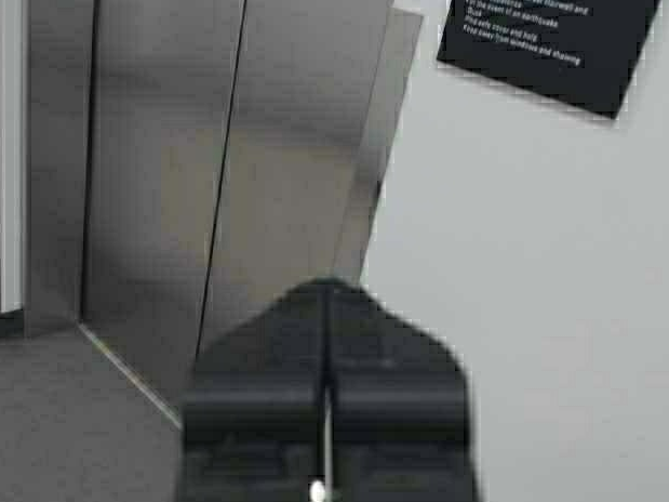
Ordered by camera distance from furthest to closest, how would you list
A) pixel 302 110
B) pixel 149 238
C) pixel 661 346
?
pixel 149 238
pixel 302 110
pixel 661 346

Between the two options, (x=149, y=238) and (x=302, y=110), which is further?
(x=149, y=238)

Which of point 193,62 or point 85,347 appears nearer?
point 193,62

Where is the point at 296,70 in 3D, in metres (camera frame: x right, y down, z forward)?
(-0.067, -0.320, 1.280)

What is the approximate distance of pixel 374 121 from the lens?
2.748 feet

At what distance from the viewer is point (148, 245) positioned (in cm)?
173.0

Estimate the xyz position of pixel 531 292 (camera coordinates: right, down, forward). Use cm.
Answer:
(20.4, 4.3, 74.4)

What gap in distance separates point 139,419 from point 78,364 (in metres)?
0.28

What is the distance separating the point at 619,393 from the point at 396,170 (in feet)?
1.12

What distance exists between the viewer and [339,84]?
1.21 metres

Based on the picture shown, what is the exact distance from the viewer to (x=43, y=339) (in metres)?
1.97

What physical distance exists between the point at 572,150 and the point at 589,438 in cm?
29.2

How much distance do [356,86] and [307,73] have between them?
0.391 feet

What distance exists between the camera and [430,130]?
0.79 m

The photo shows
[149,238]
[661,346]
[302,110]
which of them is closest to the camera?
[661,346]

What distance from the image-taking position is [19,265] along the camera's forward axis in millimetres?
1892

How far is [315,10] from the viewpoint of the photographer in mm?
1223

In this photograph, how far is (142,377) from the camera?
187.7 centimetres

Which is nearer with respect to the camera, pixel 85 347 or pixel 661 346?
pixel 661 346

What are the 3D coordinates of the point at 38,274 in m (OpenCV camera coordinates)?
(-0.790, 0.062, 1.911)

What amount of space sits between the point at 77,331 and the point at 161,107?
78.9cm

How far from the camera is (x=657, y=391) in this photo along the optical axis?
670 millimetres

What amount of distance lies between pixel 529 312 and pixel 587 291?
0.07 m
